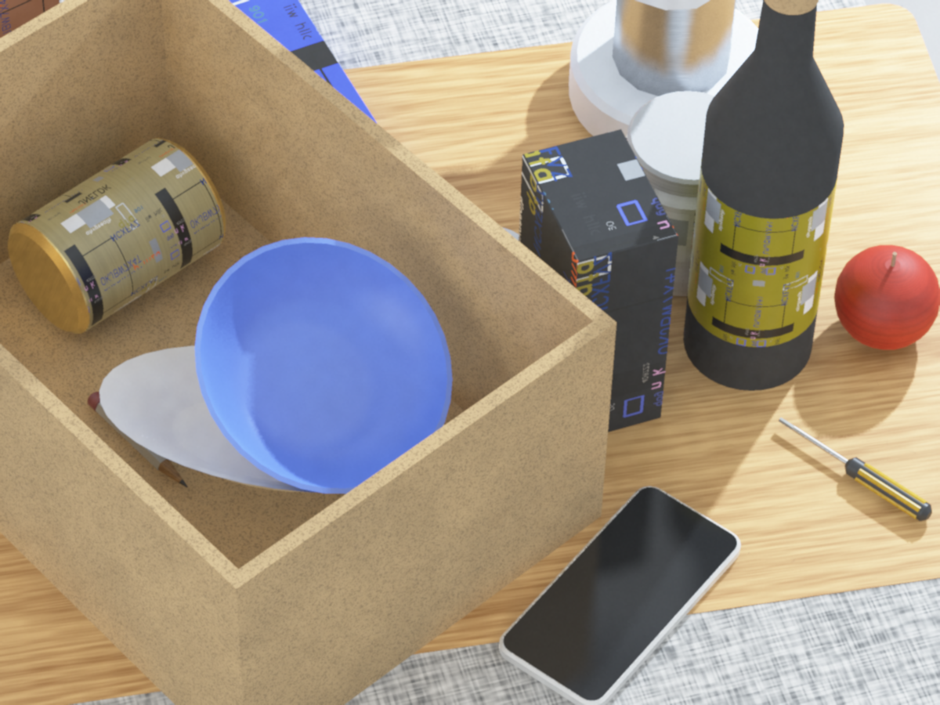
The image puts the phone at (620, 597) at a depth of 1.9 m.
Seen from the camera, the box at (608, 254) lies at a depth of 1.9 m.
The screwdriver at (875, 480) appears at a camera distance of 2.0 m.
Of the pair the spot at pixel (457, 524) and the spot at pixel (396, 97), the one farther out is the spot at pixel (396, 97).
